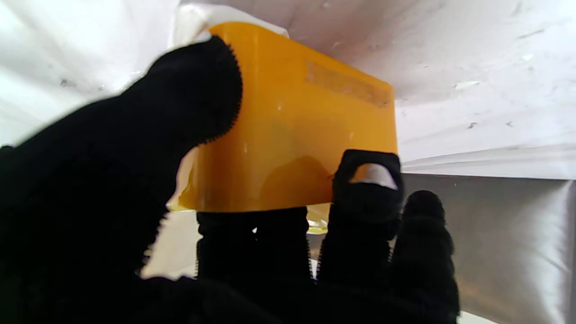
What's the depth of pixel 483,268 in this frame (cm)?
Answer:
32.6cm from the camera.
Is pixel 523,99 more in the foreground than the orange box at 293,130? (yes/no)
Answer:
No.
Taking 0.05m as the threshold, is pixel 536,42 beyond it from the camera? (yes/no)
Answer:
Yes.
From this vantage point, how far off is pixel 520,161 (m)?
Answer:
Maybe 0.262m.
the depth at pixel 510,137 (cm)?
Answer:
The depth is 20.8cm.
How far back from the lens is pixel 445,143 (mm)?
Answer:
It's roughly 250mm from the lens.
